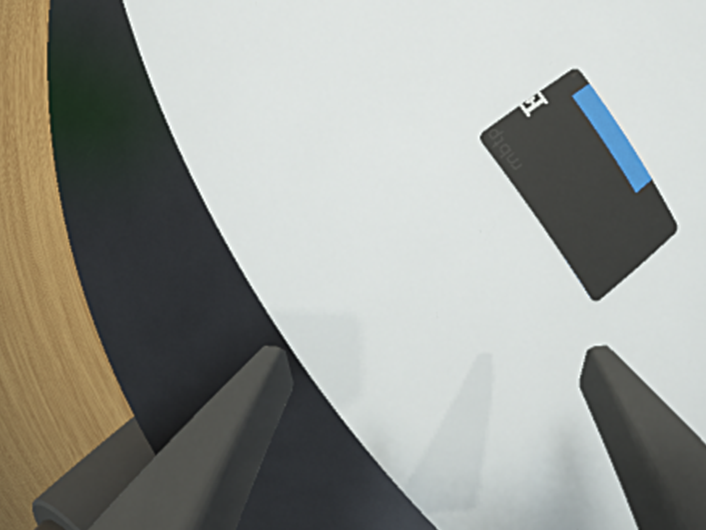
Q1. Estimate the real-world distance between the surface at <220, 57> and the card seen at <582, 181>.
A. 16 centimeters B. 9 centimeters C. 53 centimeters D. 30 centimeters
A1. A

Q2. Does the camera see the card seen at <582, 181> at a greater distance than the surface at <323, 425>?
A. Yes B. No
A2. B

Q3. I'm checking: the surface at <433, 167> further than 7 centimeters from the camera?
A. Yes B. No
A3. A

Q4. farther from camera: the surface at <609, 495> or the surface at <687, 115>?
A. the surface at <687, 115> B. the surface at <609, 495>
A4. B

Q5. Can you tell how far the surface at <488, 304> is from the camera?
A. 15 centimeters B. 8 centimeters
A5. A

Q6. How far is the surface at <220, 57> from where the picture was taken?
A. 16 centimeters B. 63 centimeters C. 25 centimeters D. 39 centimeters
A6. A

Q7. In this picture, how far from the camera is the surface at <609, 338>?
A. 9 centimeters B. 15 centimeters C. 6 centimeters
A7. B

Q8. Find the distance between the surface at <323, 425> and the surface at <609, 338>.
A. 7 centimeters B. 13 centimeters C. 28 centimeters
A8. B

